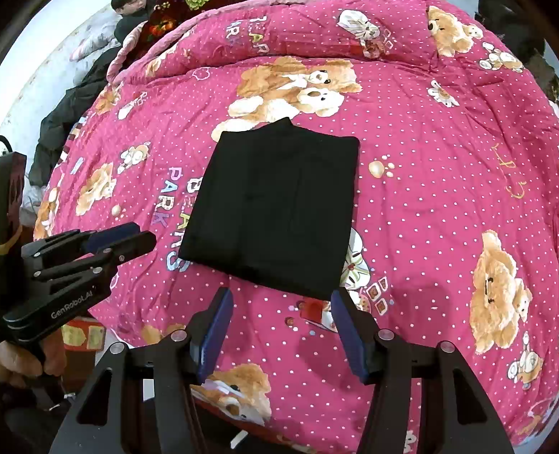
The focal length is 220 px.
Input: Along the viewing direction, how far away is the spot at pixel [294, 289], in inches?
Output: 8.4 inches
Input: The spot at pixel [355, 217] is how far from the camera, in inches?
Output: 9.8 inches
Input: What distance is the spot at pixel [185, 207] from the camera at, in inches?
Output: 12.2 inches
